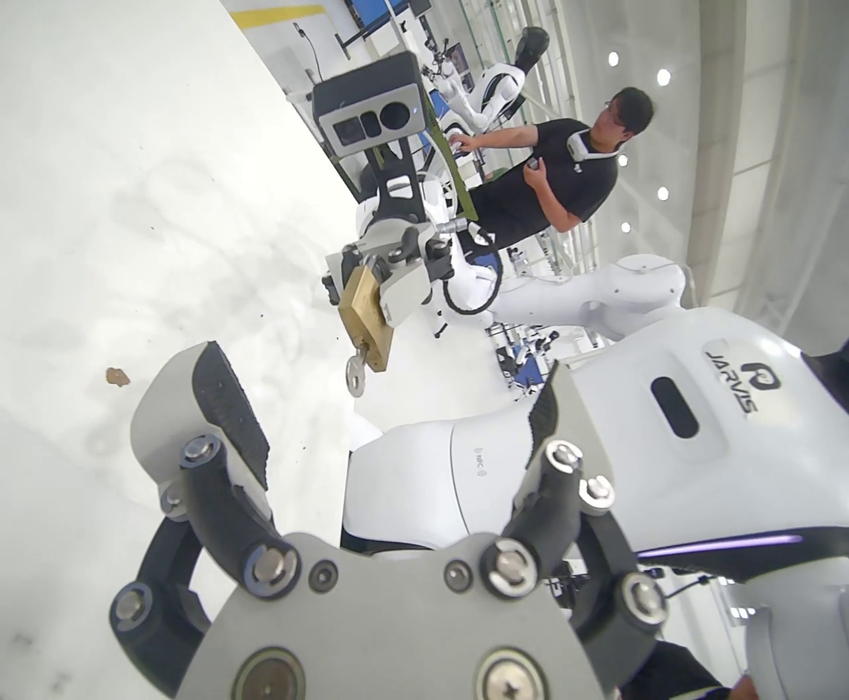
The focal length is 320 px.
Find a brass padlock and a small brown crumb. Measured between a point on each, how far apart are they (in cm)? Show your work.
Brass padlock: pixel (366, 317), depth ≈ 14.6 cm
Small brown crumb: pixel (117, 376), depth ≈ 19.3 cm
Offset across the image ≈ 16.7 cm
Depth offset = 19.3 − 14.6 = 4.7 cm
Total distance = √(offset across the image² + depth offset²) = √(16.7² + 4.7²) = 17.3 cm
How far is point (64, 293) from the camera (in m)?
0.179
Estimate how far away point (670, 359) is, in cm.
33.5
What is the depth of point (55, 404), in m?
0.160
